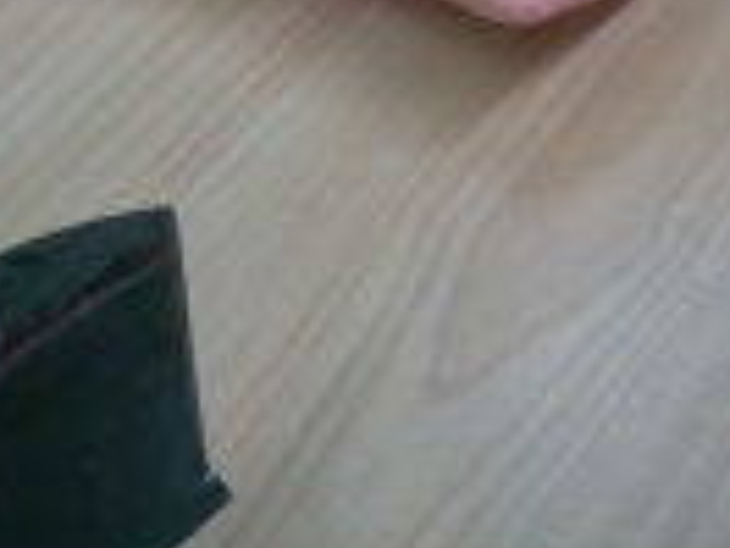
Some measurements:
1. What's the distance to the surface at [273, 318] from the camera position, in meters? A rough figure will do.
Estimated at 0.17 m.
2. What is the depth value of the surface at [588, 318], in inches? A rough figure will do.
Its depth is about 6 in.
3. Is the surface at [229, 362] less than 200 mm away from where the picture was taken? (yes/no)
yes
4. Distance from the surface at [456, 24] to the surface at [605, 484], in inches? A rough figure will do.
Straight line: 3 in.
